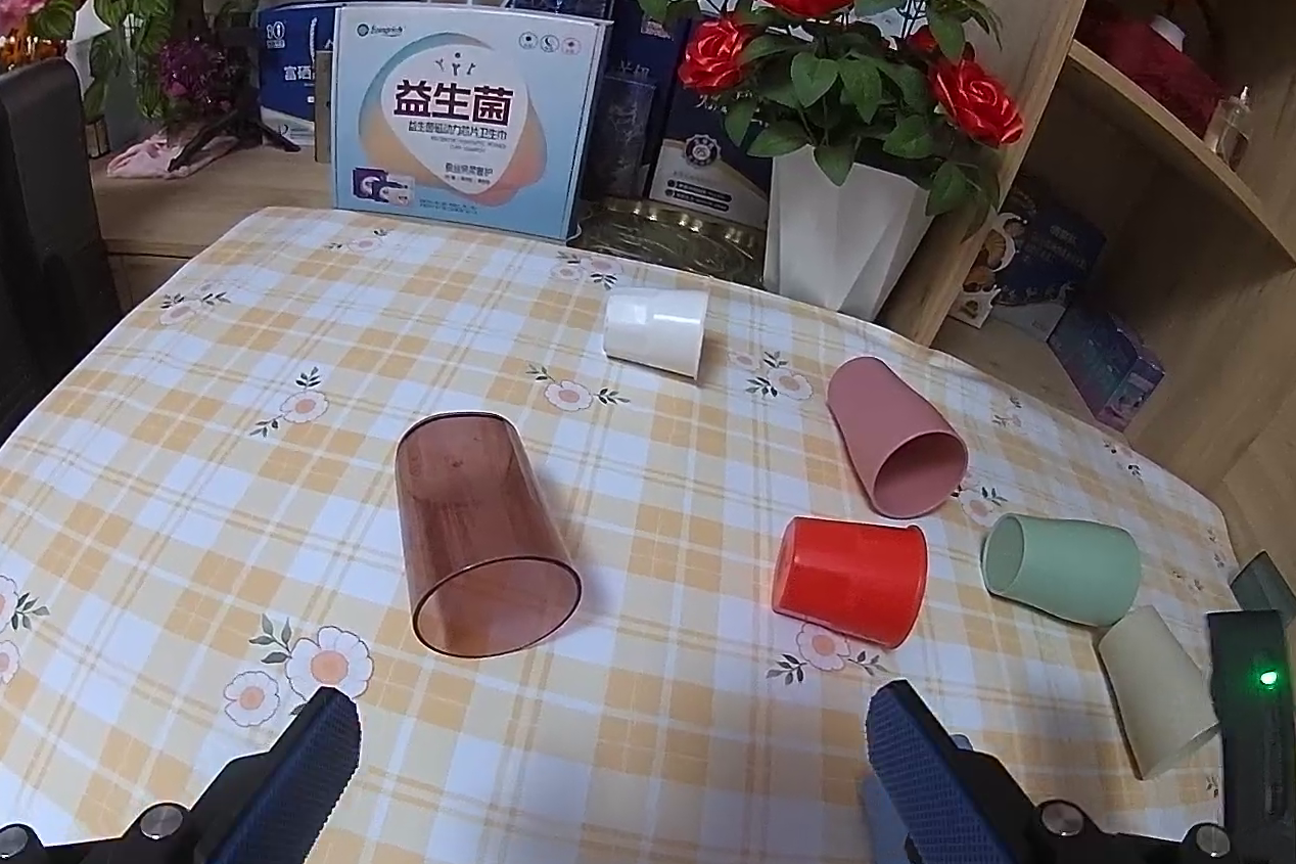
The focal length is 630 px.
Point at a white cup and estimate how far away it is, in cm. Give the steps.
Position in the image: (655, 328)
Endpoints: (605, 323), (703, 335)
Size in pixels = sqrt((703 - 605)^2 + (335 - 323)^2) = 99 px
Real size ≈ 6.7 cm
Depth = focal length * real size / size in pixels = 630 * 6.7 / 99 = 42.6 cm
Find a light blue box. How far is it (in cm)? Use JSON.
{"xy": [462, 111], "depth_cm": 52.6}
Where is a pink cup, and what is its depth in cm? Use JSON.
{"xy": [888, 416], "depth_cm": 37.0}
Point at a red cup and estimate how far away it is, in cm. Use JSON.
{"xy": [854, 578], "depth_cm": 28.5}
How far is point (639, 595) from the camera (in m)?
0.315
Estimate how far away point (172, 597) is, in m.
0.256
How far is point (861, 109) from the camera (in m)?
0.334
